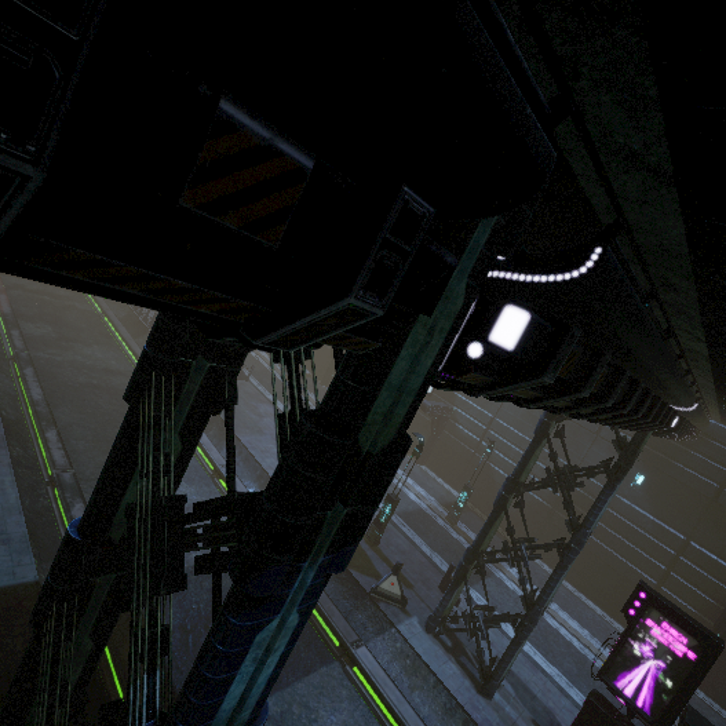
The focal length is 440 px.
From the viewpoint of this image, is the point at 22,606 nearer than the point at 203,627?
Yes

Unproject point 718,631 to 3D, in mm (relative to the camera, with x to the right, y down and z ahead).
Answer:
(16715, 12541, 21081)

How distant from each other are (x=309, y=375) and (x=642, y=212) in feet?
128

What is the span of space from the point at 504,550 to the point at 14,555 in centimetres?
1455

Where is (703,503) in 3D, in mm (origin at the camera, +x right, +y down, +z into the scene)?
(17535, 7165, 22743)

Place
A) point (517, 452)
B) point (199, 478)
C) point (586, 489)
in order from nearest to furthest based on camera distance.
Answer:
point (199, 478) → point (586, 489) → point (517, 452)

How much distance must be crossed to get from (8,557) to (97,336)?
70.0ft

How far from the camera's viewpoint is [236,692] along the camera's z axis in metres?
3.74

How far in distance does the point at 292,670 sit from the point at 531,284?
15.1 m

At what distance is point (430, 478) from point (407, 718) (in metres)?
18.2

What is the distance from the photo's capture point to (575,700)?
1713 centimetres

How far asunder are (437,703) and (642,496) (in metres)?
16.6

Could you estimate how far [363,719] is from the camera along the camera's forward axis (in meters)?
13.8

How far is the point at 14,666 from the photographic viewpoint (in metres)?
10.0

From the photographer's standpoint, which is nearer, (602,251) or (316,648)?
(602,251)

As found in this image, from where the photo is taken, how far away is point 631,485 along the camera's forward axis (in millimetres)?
24826

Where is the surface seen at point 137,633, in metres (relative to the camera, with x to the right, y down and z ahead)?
(-2.01, 2.40, 4.13)

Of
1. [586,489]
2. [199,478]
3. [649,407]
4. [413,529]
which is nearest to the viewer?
[649,407]

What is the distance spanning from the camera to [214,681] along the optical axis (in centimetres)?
351

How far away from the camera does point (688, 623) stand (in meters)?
12.8

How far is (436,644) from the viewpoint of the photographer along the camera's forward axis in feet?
54.1

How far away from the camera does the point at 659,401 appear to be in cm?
883

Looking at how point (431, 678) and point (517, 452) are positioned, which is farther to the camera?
point (517, 452)
